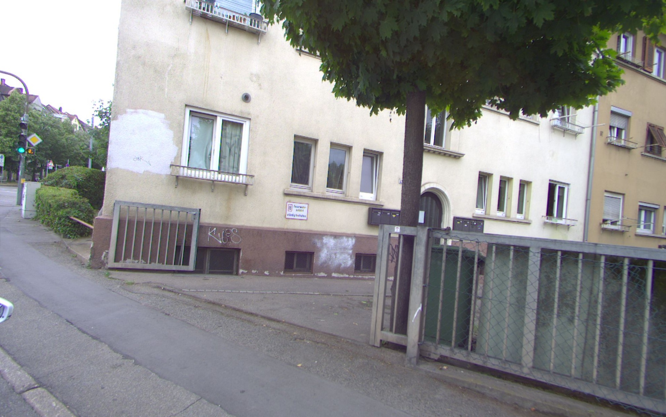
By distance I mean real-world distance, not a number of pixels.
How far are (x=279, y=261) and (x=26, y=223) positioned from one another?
7775mm

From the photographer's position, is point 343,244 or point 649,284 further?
point 343,244

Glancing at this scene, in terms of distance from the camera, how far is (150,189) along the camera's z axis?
6162 millimetres

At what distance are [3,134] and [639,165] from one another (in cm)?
6665

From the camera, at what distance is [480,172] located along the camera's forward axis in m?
9.70

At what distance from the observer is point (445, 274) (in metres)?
3.24

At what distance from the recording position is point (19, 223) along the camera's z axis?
9445 millimetres

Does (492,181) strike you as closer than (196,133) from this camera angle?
No

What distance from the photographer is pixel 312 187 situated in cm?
765

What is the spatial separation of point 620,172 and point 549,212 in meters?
2.80

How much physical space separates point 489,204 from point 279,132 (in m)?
6.41

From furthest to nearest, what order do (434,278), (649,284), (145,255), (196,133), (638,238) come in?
(638,238) > (196,133) > (145,255) > (434,278) > (649,284)

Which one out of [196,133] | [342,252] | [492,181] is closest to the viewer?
[196,133]

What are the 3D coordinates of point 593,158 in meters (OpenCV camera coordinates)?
(8.88, -1.94, 11.74)

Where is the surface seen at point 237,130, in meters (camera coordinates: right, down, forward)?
(-1.96, -1.69, 6.92)

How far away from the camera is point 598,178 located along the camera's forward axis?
12007 millimetres

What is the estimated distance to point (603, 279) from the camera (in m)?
2.60

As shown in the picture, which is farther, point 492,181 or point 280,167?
point 492,181

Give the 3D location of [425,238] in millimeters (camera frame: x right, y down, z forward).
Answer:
(823, 179, 3117)

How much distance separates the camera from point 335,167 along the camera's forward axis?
8104 mm

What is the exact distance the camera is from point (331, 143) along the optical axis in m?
7.66

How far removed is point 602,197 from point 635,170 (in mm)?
2204

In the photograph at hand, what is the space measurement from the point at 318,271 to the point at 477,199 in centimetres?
511
